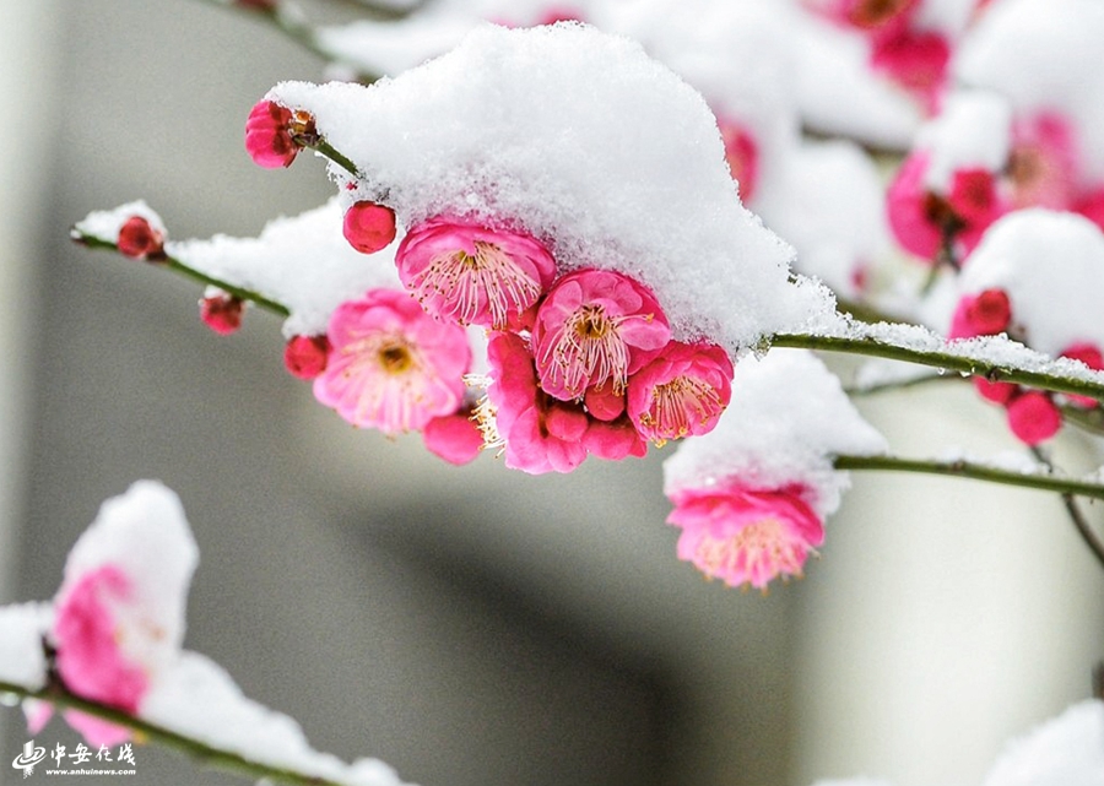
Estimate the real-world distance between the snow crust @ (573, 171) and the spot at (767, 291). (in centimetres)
4 cm
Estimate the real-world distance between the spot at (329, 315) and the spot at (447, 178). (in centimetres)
8 cm
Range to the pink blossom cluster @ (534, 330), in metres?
0.29 m
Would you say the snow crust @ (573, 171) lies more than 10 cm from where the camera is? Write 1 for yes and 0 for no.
1
